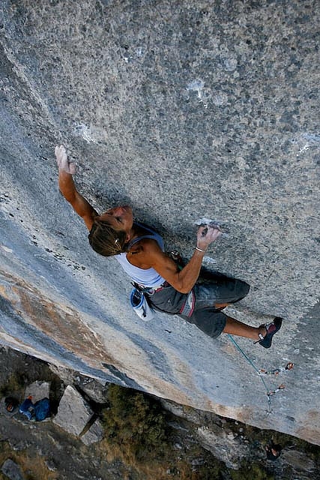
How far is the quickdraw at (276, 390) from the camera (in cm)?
300.3
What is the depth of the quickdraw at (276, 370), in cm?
268.4
